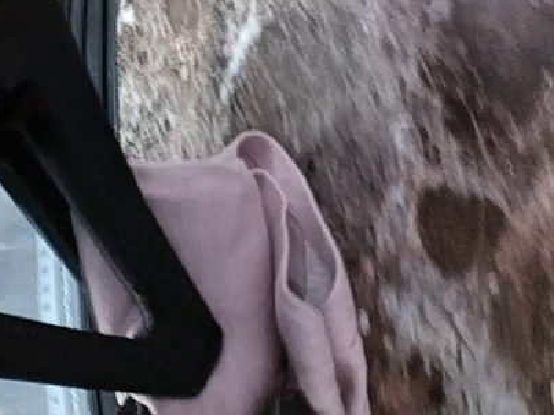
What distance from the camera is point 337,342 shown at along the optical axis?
0.088 metres

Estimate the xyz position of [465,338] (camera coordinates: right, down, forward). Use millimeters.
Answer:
(33, 22, 74)

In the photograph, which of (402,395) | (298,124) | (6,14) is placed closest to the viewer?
(6,14)

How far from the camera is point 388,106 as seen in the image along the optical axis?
3.52 inches

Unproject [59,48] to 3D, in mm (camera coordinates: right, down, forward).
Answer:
(-35, -26, 68)

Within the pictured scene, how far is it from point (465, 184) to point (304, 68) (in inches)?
1.92

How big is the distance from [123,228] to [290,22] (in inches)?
2.63

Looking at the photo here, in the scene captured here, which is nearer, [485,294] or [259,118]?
[485,294]

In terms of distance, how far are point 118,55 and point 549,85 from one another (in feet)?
0.577

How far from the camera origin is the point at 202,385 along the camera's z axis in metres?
0.088

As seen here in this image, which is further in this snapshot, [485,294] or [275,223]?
[275,223]

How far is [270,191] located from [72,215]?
0.040m

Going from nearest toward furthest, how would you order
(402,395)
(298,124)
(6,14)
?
(6,14) → (402,395) → (298,124)

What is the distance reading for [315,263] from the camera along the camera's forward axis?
9.4cm

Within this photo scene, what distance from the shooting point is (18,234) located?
0.310 meters

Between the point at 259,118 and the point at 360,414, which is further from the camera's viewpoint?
the point at 259,118

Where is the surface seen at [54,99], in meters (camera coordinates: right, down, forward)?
(-0.035, -0.017, 0.068)

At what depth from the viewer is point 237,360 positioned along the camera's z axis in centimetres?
9.1

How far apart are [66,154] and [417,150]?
2.42 inches

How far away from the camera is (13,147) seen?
79 millimetres

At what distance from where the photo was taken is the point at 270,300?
9.5cm

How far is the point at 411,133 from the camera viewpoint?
0.279 ft

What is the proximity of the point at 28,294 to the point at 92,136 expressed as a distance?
10.21 inches
